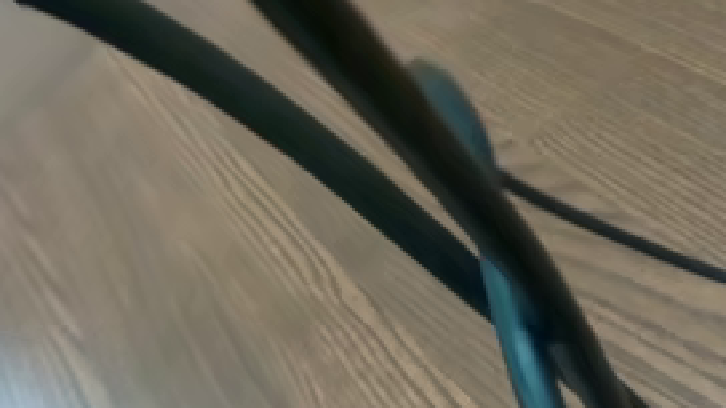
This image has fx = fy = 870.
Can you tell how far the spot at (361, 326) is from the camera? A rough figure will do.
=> 18 in
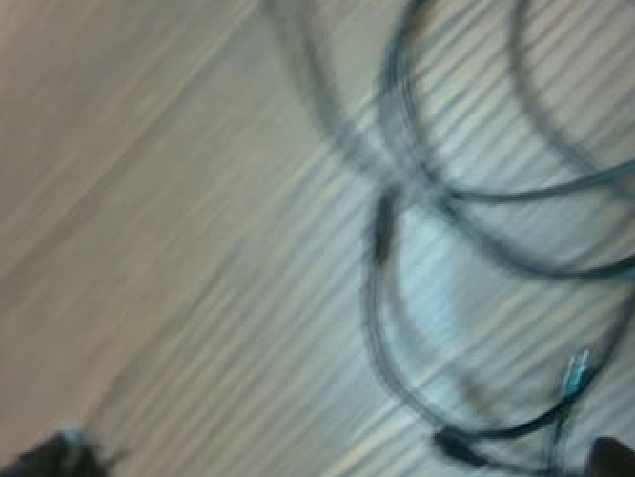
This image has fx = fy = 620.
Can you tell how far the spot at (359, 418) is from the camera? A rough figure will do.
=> 13 in
